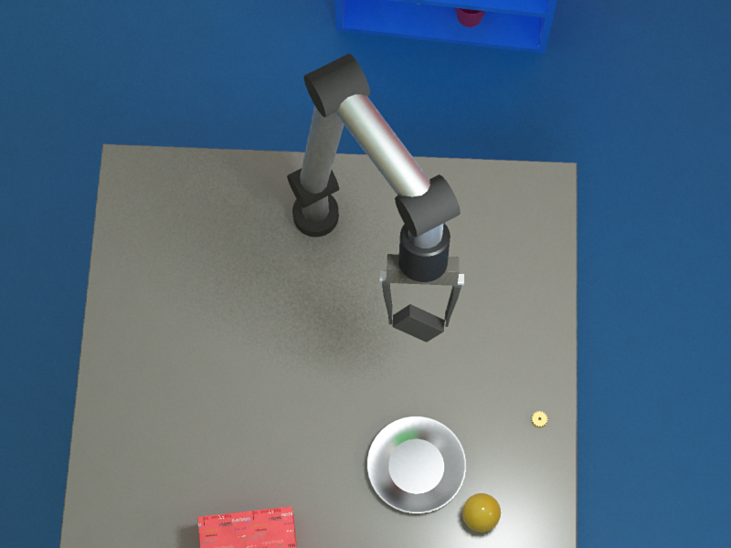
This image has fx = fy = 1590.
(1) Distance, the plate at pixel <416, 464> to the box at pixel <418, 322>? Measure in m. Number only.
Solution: 0.41
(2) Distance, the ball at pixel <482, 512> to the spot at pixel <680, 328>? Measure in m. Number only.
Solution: 1.12
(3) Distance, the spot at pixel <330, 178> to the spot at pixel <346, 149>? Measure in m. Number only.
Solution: 1.04
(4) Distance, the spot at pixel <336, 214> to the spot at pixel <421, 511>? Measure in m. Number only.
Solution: 0.57
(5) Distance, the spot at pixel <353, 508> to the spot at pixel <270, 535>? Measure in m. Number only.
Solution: 0.17
